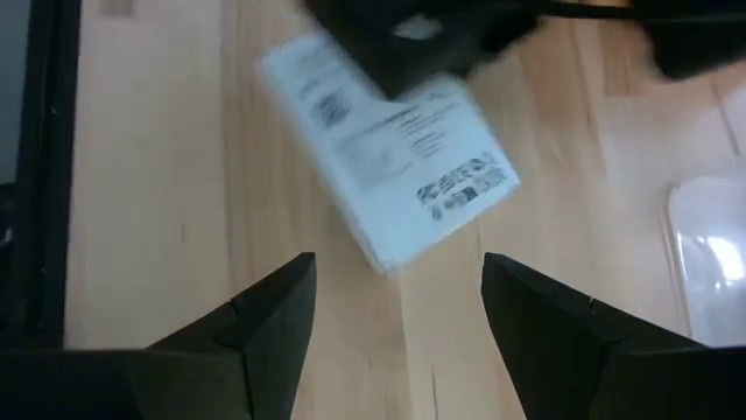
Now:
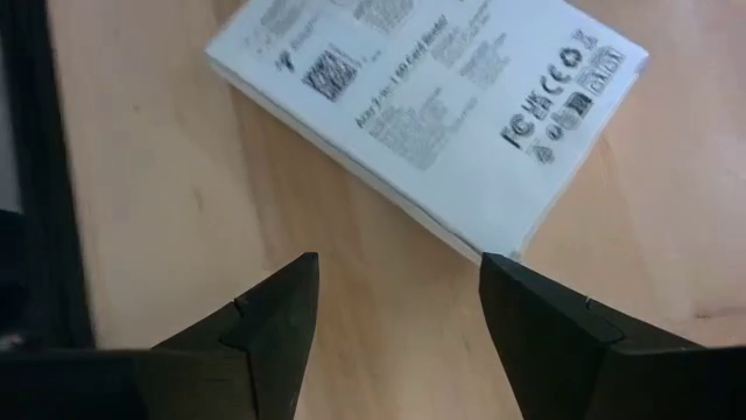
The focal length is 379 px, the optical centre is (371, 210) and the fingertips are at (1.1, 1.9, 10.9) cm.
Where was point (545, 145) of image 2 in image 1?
[439, 209]
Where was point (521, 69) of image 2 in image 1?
[446, 157]
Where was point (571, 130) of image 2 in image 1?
[459, 207]
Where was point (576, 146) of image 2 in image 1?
[458, 218]
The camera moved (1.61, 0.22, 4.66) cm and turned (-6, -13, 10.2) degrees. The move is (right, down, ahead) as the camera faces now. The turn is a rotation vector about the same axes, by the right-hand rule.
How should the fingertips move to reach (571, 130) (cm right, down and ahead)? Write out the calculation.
Same point in image 1: (459, 207)
Lens distortion: small
Without the rotation = (459, 207) rotated by (6, 13, -10.2) degrees = (551, 140)
Shift in x = 551 - 571 = -20 px
Pixels from centre = 551 - 371 = 180 px
Depth = (focal length * move right - pixels from centre * move ahead) / shift = (379 * 1.61 - 180 * 4.66) / (-20) = (610.19 - 838.8) / (-20) = -228.61 / (-20) = 11.4 cm
Right of the camera = (x - centre x) * depth / focal length = (571 - 371) * 11.4 / 379 = 6.0 cm
Down from the camera = (y - centre y) * depth / focal length = (130 - 210) * 11.4 / 379 = -2.4 cm
From the fingertips = (right, down, depth) - fingertips = (6.0, -2.4, 11.4) - (1.1, 1.9, 10.9) = (4.9, -4.3, 0.5) cm
Would the fingertips close on that exact spot? no
